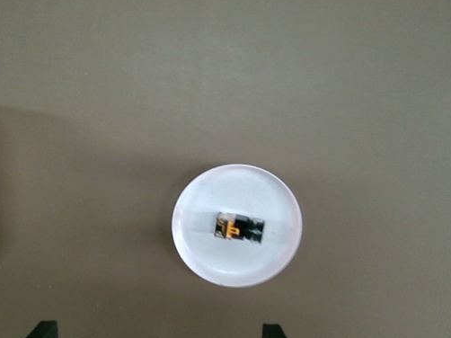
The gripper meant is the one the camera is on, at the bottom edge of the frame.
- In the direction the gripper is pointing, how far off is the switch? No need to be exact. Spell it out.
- thirty-two centimetres
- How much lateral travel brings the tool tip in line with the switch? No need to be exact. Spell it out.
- nine centimetres to the right
